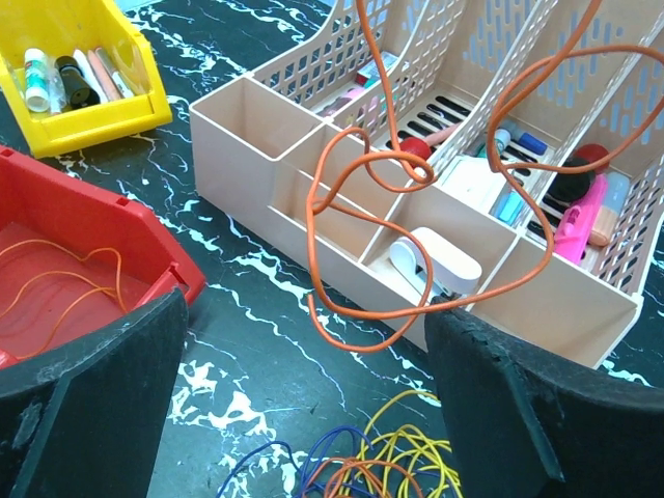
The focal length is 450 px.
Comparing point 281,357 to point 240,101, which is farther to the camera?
point 240,101

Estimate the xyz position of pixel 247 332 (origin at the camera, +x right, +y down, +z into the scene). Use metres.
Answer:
(-0.061, 0.060, 0.321)

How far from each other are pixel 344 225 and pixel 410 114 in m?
0.222

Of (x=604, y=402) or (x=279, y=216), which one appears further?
(x=279, y=216)

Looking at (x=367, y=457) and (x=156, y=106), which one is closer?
(x=367, y=457)

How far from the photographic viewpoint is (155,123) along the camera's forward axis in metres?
0.395

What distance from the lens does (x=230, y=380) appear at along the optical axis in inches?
11.70

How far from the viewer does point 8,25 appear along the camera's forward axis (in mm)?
414

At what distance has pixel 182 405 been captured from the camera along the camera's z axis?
0.281 metres

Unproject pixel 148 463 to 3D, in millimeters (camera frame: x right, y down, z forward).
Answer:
(-49, 58, 117)

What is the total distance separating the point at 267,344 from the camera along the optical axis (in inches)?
12.50

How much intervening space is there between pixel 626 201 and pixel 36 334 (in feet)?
1.737

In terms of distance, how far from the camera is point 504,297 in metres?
0.340

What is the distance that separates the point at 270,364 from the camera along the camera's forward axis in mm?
309

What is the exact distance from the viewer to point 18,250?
32.0 cm

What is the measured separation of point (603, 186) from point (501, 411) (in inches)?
17.28

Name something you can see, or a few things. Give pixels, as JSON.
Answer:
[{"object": "orange cable", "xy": [313, 208]}]

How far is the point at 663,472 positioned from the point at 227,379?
0.272 metres
